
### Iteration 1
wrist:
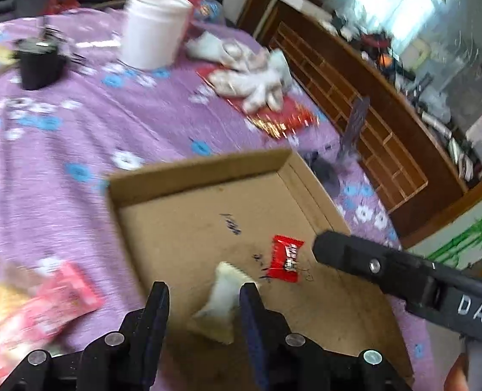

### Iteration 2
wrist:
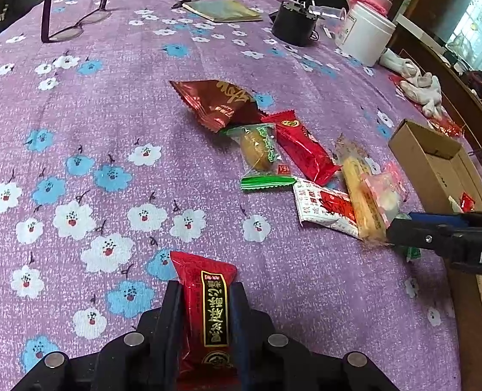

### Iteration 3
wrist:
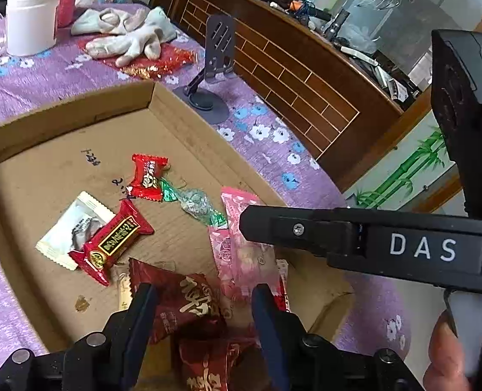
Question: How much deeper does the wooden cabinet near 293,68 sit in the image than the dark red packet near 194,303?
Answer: 692 mm

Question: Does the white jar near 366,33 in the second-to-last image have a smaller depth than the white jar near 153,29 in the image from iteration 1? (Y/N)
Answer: N

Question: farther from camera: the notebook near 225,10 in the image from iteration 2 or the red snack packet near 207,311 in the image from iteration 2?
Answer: The notebook

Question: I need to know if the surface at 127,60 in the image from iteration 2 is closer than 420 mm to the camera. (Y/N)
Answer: Y

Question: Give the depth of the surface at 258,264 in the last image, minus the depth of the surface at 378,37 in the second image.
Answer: -167 mm

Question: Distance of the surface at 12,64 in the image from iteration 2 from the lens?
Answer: 164 mm

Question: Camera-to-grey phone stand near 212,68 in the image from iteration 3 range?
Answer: 280 mm

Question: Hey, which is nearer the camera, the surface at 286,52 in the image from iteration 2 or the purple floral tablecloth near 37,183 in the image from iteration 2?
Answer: The purple floral tablecloth near 37,183 in the image from iteration 2

